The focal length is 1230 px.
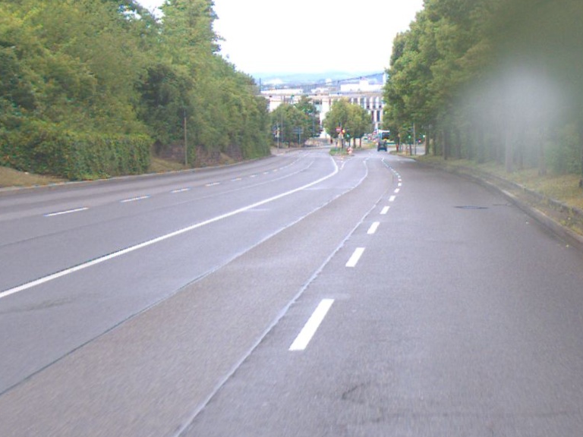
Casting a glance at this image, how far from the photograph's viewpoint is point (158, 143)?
2406 inches

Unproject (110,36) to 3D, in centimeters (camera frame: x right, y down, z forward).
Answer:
(-724, -700, 5040)

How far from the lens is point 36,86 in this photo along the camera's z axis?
1582 inches

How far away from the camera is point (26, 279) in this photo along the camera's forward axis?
45.0ft

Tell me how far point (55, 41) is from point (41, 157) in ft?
23.6

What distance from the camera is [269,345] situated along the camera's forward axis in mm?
9254

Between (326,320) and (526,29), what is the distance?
1947 centimetres

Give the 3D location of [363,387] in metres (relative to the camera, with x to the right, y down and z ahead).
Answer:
(0.45, 1.01, 7.73)

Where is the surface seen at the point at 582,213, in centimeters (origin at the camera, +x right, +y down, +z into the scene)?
(527, -7, 2190)

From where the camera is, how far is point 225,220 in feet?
76.7

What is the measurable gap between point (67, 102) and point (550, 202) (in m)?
20.7

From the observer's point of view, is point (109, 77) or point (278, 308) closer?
point (278, 308)

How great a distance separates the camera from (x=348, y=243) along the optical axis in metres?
18.5

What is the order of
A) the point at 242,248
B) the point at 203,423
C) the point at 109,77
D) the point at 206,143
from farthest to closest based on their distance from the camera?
1. the point at 206,143
2. the point at 109,77
3. the point at 242,248
4. the point at 203,423

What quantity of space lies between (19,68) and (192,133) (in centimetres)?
2239

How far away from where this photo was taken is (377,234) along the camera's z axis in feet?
66.2

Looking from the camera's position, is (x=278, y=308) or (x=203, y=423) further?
(x=278, y=308)

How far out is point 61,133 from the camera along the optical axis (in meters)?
39.8

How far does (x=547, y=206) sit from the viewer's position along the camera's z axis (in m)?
25.4

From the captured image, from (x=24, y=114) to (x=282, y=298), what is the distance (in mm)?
28991

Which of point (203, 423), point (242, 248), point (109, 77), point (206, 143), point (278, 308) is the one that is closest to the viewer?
point (203, 423)

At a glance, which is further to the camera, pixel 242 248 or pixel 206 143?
pixel 206 143

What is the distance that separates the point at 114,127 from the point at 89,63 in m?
2.38
